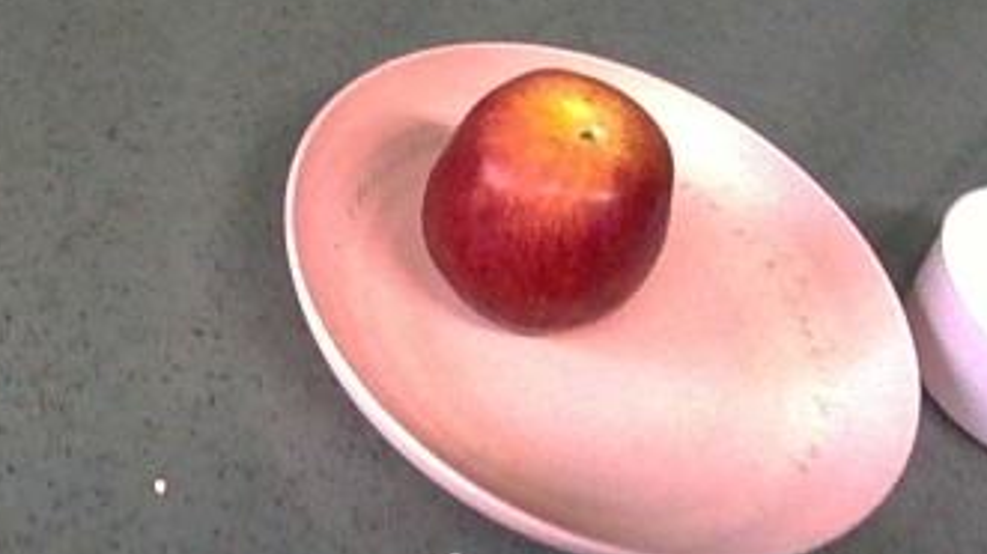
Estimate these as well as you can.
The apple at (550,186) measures 7 centimetres across.
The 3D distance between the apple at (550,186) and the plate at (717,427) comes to 10 centimetres.
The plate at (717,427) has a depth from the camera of 39 centimetres.
